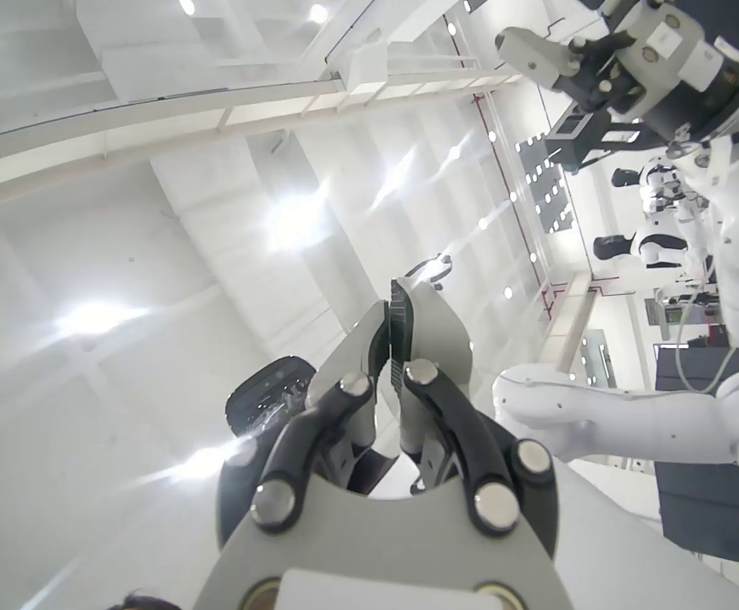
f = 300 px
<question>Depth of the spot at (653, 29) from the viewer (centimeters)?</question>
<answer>16.6 cm</answer>
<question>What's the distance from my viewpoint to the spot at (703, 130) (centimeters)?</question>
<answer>17.7 cm</answer>
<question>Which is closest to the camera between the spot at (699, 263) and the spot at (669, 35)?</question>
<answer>the spot at (669, 35)</answer>
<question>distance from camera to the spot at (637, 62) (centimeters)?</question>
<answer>17.5 cm</answer>
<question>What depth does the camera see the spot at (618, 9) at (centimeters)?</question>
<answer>18.6 cm</answer>
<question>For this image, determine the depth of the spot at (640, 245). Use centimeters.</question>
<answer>196.9 cm</answer>
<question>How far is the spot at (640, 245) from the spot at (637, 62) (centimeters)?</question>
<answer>249.2 cm</answer>
